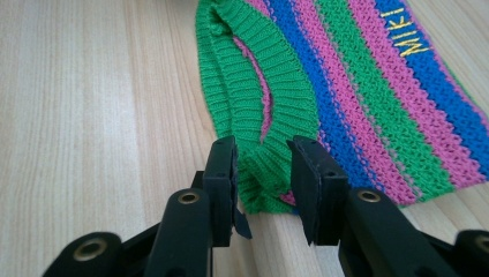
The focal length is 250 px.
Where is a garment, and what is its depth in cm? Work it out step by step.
Position in the image: (323, 69)
Edge pixels: (208, 106), (476, 106)
Apparent size = 476 - 208 = 268 px
Physical size ~ 13.4 cm
Depth = focal length * physical size / apparent size = 250 * 13.4 / 268 = 12.5 cm
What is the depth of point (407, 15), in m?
0.14
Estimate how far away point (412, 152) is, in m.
0.12
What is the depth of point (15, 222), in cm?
11.5
